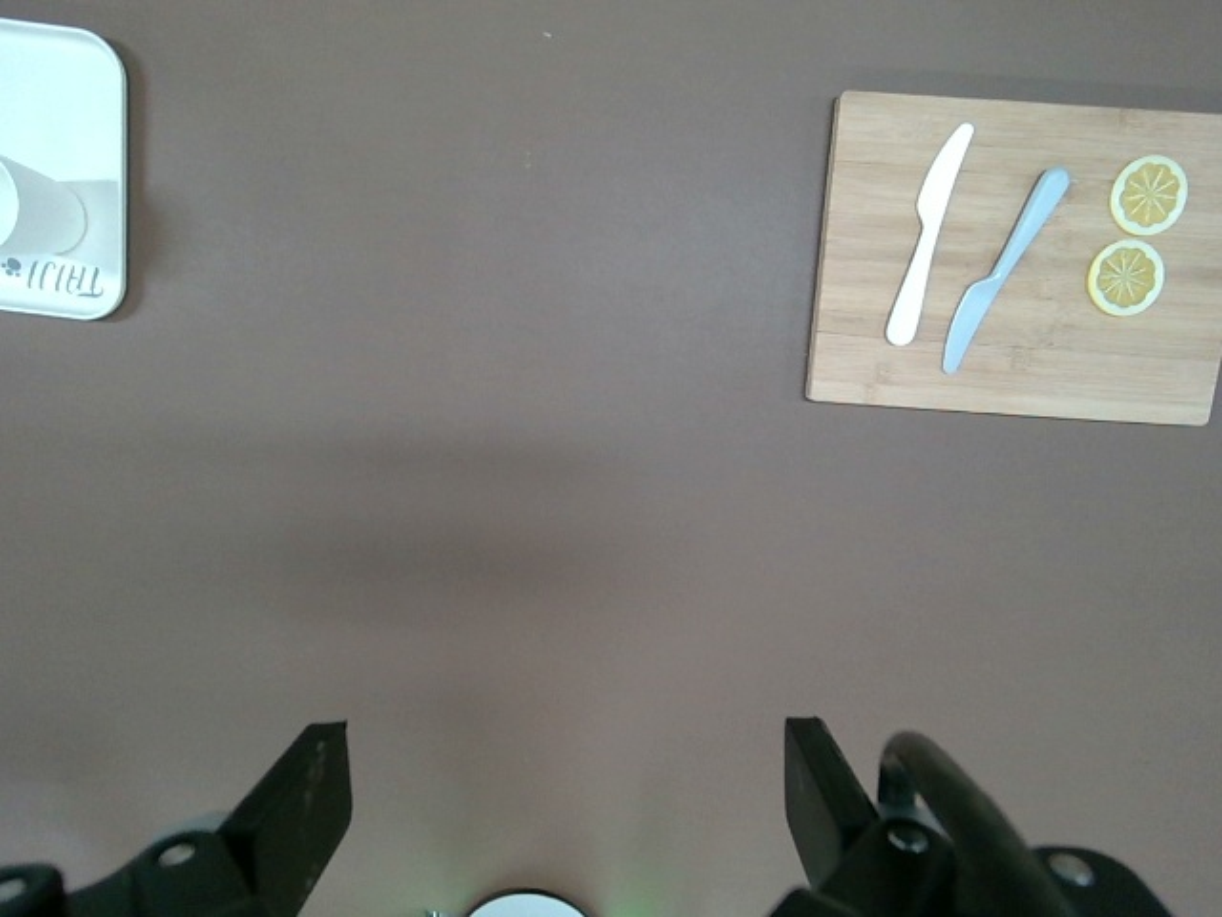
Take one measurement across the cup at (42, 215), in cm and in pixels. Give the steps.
True span ≈ 6.0 cm
Edges: (42, 174), (42, 253)
Apparent span = 253 - 174 = 79 px
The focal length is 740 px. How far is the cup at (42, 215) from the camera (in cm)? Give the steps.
Depth = focal length · true span / apparent span = 740 · 6.0 / 79 = 56.2 cm
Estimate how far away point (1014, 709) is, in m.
0.663
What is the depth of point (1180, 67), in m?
0.570
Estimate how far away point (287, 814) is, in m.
0.120
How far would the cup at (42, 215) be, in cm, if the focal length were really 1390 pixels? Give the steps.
Depth = focal length · true span / apparent span = 1390 · 6.0 / 79 = 105.6 cm
